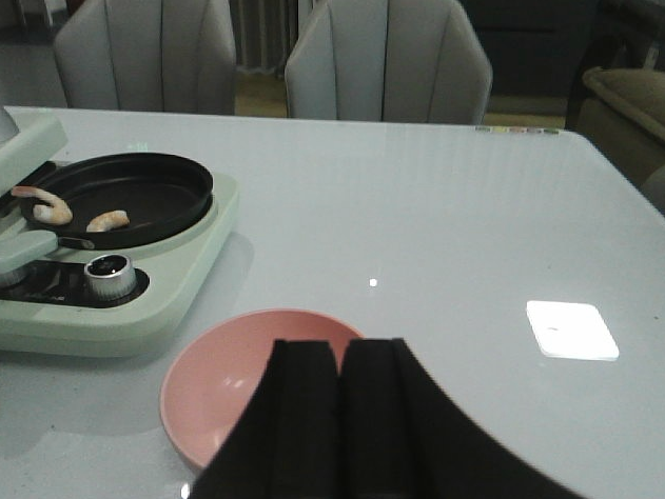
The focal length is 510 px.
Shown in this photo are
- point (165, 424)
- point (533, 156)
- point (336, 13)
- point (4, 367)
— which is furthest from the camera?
point (336, 13)

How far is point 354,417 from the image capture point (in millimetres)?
87

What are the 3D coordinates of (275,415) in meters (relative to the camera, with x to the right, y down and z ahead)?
(-0.009, 0.027, 0.085)

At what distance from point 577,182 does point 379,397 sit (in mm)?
706

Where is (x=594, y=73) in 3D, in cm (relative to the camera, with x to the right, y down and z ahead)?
(92.8, -62.4, 182.0)

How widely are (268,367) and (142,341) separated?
293 mm

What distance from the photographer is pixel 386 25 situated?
1289 millimetres

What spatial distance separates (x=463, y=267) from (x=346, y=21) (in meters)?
0.95

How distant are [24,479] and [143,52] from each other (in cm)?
135.0

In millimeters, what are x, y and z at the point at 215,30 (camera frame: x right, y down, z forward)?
(-299, -561, 1319)

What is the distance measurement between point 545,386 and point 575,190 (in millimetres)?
393

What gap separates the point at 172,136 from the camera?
0.82 meters

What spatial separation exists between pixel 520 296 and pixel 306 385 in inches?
16.58

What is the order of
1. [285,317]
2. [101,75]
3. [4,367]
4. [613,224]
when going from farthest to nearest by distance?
[101,75]
[613,224]
[4,367]
[285,317]

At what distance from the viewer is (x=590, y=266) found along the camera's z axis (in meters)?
0.52

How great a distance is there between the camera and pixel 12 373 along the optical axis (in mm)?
382

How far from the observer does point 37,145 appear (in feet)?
1.62

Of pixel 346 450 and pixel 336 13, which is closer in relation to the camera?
pixel 346 450

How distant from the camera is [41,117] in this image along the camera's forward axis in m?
0.52

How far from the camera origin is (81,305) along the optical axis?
1.190 feet

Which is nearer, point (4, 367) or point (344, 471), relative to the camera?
point (344, 471)

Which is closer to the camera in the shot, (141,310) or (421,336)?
(141,310)

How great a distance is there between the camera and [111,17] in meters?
1.39
